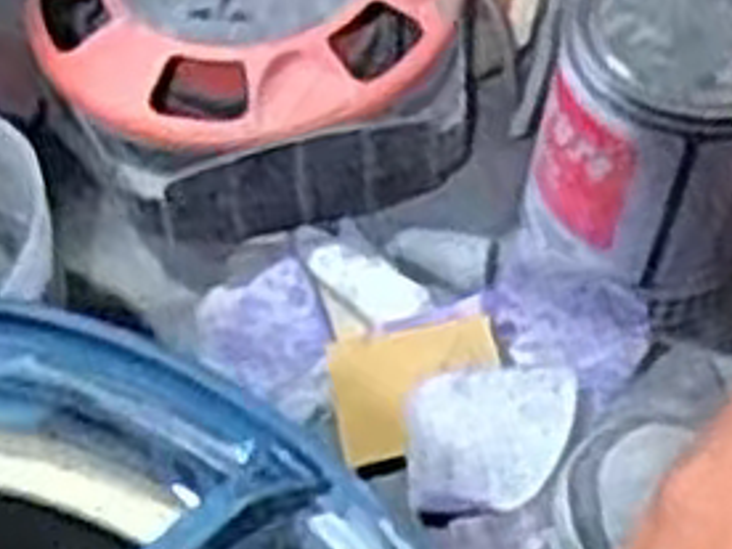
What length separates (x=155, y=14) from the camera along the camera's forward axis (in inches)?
31.95

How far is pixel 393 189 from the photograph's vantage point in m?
0.844

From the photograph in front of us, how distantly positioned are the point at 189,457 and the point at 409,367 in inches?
9.58

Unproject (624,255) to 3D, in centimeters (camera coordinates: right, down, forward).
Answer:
(11.2, -0.8, 79.6)

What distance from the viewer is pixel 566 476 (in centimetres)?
74.9

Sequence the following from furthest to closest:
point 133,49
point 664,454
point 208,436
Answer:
1. point 133,49
2. point 664,454
3. point 208,436

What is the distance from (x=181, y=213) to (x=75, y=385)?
0.759ft

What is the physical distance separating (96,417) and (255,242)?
266 millimetres

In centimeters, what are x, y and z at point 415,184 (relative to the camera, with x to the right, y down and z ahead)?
(2.3, -4.2, 84.5)

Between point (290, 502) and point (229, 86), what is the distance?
0.317 metres

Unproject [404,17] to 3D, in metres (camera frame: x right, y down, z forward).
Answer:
(0.018, -0.118, 0.833)

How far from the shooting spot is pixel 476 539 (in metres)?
0.748

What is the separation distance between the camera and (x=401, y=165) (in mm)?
828

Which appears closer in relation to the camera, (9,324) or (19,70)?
(9,324)

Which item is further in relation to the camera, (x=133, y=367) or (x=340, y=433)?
(x=340, y=433)

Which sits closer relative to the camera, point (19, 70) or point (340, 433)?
point (340, 433)

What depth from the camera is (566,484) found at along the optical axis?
0.744 m

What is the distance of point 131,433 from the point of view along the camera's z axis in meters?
0.572

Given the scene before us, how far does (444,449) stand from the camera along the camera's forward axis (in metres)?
0.774

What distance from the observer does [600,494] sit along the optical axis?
72.0cm

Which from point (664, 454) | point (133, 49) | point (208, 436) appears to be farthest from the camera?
point (133, 49)

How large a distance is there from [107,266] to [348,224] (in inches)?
4.44

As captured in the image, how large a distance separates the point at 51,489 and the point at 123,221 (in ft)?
0.880
